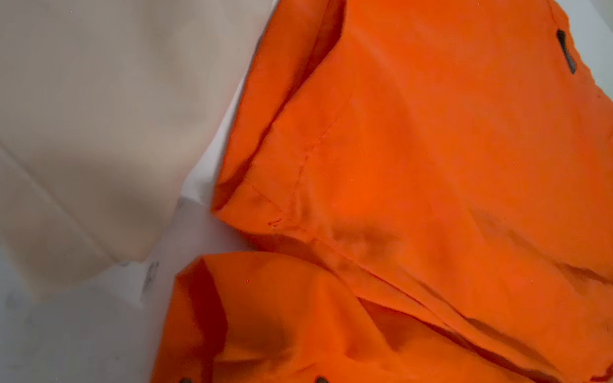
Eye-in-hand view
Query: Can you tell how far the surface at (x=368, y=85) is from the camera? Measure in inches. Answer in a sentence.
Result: The surface at (x=368, y=85) has a depth from the camera of 6.4 inches.
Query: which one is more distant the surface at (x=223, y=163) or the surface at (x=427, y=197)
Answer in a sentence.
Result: For the surface at (x=223, y=163) versus the surface at (x=427, y=197), the deeper object is the surface at (x=427, y=197).
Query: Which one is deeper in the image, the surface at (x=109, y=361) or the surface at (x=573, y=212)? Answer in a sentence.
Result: Of the pair the surface at (x=573, y=212) and the surface at (x=109, y=361), the one farther out is the surface at (x=573, y=212).
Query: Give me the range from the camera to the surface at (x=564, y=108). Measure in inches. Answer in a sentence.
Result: The z-distance from the camera to the surface at (x=564, y=108) is 12.4 inches.
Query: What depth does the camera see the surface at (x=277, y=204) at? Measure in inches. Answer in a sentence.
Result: The scene depth at the surface at (x=277, y=204) is 4.8 inches.
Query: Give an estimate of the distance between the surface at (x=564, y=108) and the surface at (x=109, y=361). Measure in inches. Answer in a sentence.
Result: From the surface at (x=564, y=108) to the surface at (x=109, y=361) it is 14.4 inches.
